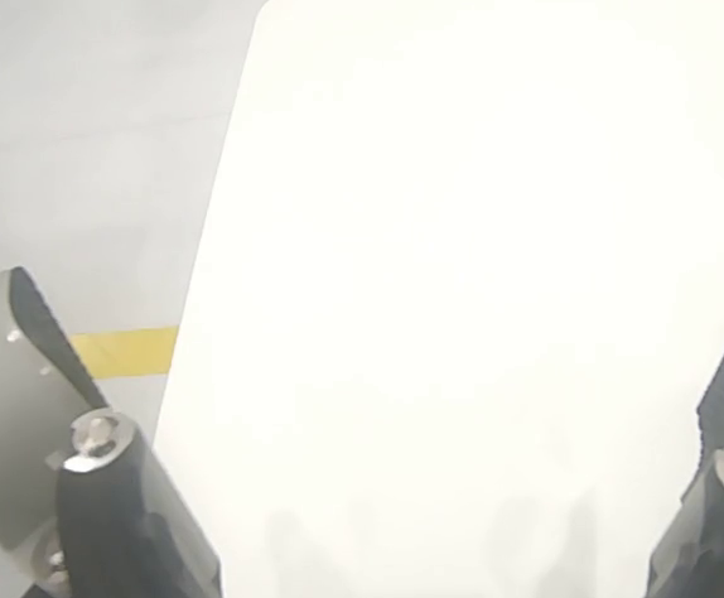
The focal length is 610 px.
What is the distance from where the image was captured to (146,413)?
125.1 cm

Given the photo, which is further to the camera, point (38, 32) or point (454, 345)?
point (38, 32)

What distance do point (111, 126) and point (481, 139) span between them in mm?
1671

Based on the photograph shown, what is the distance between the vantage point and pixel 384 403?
0.297 meters

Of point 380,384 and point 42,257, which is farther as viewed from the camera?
point 42,257

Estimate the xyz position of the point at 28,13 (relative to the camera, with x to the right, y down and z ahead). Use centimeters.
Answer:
(-124.8, -106.7, 231.8)

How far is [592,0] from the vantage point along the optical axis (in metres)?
0.429

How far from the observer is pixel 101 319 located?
140.7 cm

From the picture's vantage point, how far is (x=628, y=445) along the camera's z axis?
0.832 ft

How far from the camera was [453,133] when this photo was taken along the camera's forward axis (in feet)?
1.266

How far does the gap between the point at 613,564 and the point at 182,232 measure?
138.9 centimetres

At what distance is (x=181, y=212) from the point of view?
5.013 feet

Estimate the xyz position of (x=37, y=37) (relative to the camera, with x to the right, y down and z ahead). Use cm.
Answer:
(-114.7, -92.3, 219.5)

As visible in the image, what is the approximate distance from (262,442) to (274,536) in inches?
1.80

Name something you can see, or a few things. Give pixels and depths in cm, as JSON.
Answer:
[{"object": "white rectangular table", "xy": [657, 119], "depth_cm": 35.0}]

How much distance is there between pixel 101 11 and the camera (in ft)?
7.171

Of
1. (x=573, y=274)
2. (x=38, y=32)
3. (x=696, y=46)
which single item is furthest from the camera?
(x=38, y=32)

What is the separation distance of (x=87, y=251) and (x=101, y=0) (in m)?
1.217
